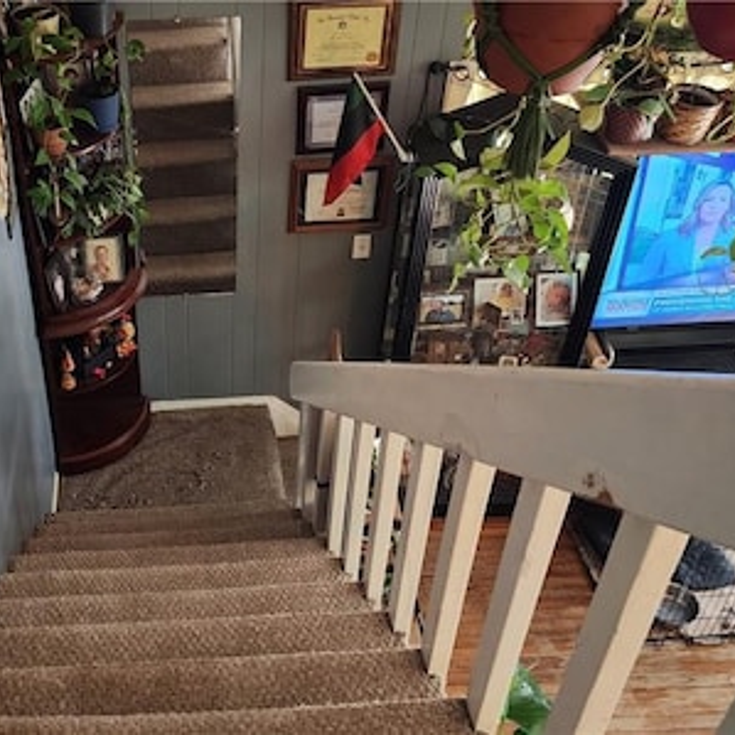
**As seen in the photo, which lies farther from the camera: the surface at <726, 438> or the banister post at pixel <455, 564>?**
The banister post at pixel <455, 564>

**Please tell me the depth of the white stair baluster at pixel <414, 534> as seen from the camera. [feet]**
Approx. 10.9 feet

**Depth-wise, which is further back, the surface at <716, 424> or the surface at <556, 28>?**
The surface at <556, 28>

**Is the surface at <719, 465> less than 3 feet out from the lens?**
No

